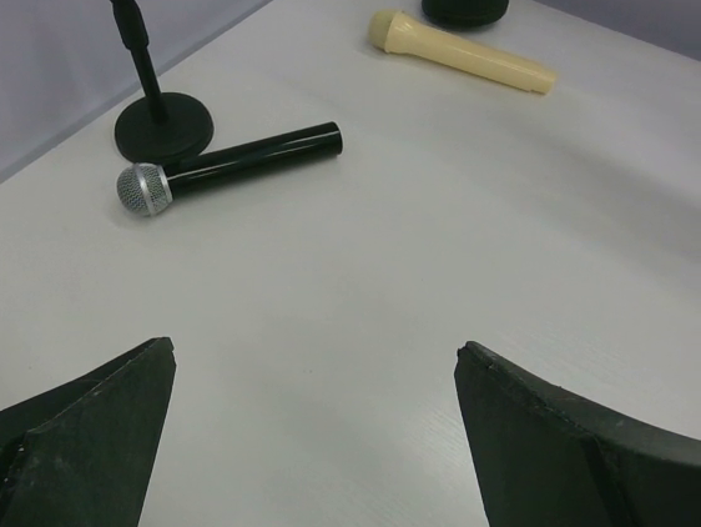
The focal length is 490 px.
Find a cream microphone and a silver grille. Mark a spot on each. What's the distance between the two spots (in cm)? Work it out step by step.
Cream microphone: at (394, 31), depth: about 59.3 cm
Silver grille: at (142, 185), depth: about 45.3 cm
Difference in the image plane: about 34.0 cm
Depth difference = 59.3 - 45.3 = 14.0 cm
Straight-line distance = sqrt(difference in the image plane^2 + depth difference^2) = sqrt(34.0^2 + 14.0^2) = 36.8 cm
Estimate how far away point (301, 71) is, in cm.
60.9
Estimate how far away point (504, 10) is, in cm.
64.9
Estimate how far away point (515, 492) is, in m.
0.104
